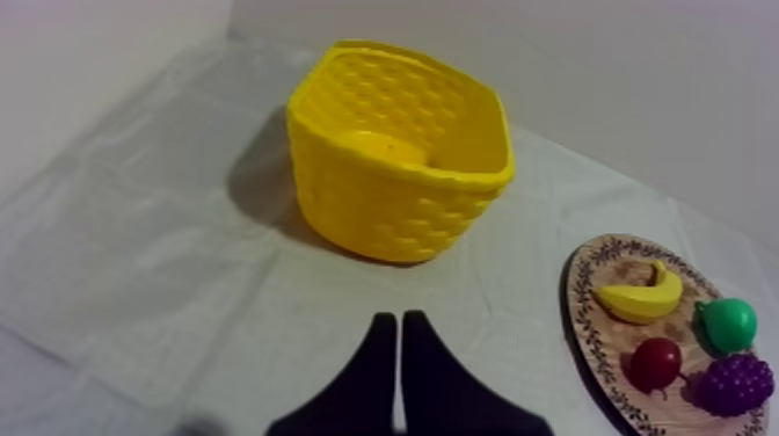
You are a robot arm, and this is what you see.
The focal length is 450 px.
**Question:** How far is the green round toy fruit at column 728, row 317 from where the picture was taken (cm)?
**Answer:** Looks like 38 centimeters.

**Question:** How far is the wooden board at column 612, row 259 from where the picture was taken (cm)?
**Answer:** Looks like 47 centimeters.

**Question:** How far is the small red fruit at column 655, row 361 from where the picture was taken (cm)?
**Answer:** Looks like 33 centimeters.

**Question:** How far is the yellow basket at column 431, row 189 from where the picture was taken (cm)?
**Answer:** Looks like 32 centimeters.

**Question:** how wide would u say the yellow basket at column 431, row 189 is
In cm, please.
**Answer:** My estimate is 17 centimeters.

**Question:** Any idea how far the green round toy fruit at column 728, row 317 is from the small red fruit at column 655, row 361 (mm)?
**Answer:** About 156 millimeters apart.

